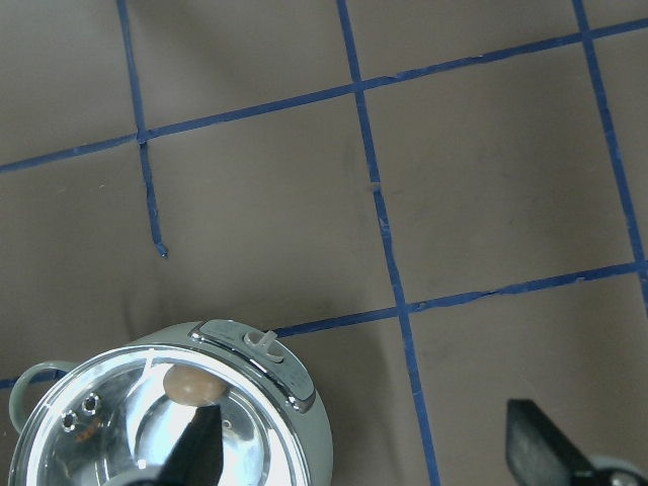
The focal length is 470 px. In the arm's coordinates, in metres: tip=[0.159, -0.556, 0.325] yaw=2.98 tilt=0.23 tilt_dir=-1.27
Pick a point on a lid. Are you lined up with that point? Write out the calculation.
Lid: at (108, 424)
Where the gripper would land: (374, 335)
Gap right in the image ≈ -0.248 m
Gap up in the image ≈ -0.074 m
Image right, in the arm's axes = (cos(yaw), sin(yaw)) = (cos(2.98), sin(2.98)) = (-0.987, 0.161)
Image up, in the arm's axes = (-sin(yaw), cos(yaw)) = (-0.161, -0.987)
Move = gap right * image right + gap up * image up = -0.248 * (-0.987, 0.161) + (-0.074) * (-0.161, -0.987) = (0.257, 0.033) m
New position = tip + move = (0.159, -0.556) + (0.257, 0.033) = (0.416, -0.523) m
Distance to move = sqrt(0.257^2 + 0.033^2) = 0.259 m
Lined up (within 0.02 m)? 0.259 >= 0.02, so no
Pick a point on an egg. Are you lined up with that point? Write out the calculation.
Egg: at (189, 385)
Where the gripper would land: (374, 335)
Gap right in the image ≈ -0.165 m
Gap up in the image ≈ -0.036 m
Image right, in the arm's axes = (cos(yaw), sin(yaw)) = (cos(2.98), sin(2.98)) = (-0.987, 0.161)
Image up, in the arm's axes = (-sin(yaw), cos(yaw)) = (-0.161, -0.987)
Move = gap right * image right + gap up * image up = -0.165 * (-0.987, 0.161) + (-0.036) * (-0.161, -0.987) = (0.169, 0.009) m
New position = tip + move = (0.159, -0.556) + (0.169, 0.009) = (0.328, -0.547) m
Distance to move = sqrt(0.169^2 + 0.009^2) = 0.169 m
Lined up (within 0.02 m)? 0.169 >= 0.02, so no
